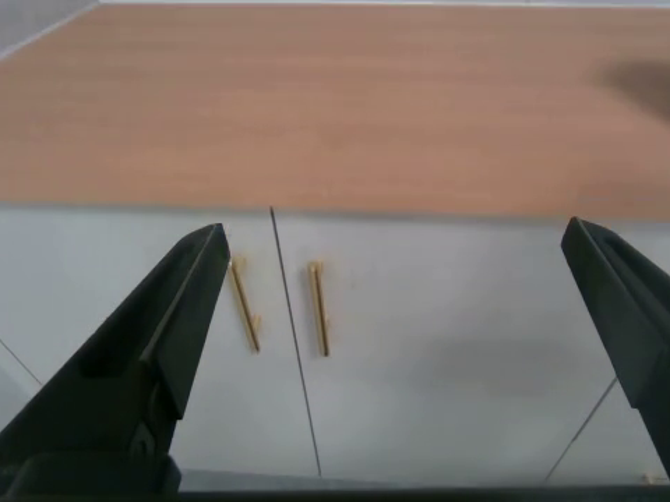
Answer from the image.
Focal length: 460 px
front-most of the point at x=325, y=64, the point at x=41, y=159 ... The point at x=41, y=159
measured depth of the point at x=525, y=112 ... 19.3 inches
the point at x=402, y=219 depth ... 15.8 inches
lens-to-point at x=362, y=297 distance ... 19.3 inches
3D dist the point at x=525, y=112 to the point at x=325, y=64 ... 10.6 inches
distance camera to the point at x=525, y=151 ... 16.8 inches
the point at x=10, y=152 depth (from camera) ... 18.0 inches
